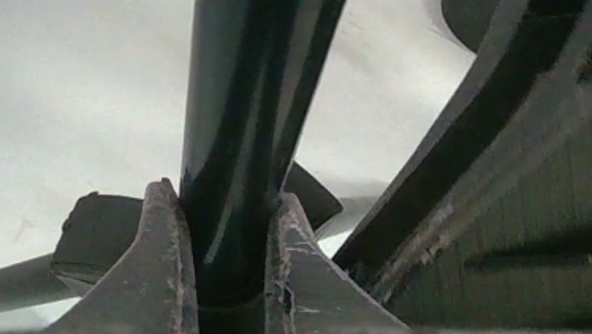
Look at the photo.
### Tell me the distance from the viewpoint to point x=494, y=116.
6.1 inches

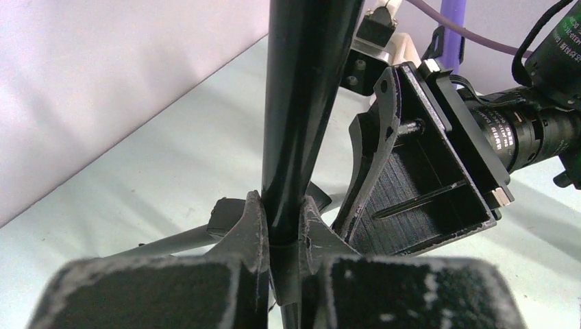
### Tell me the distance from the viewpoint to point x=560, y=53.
6.5 inches

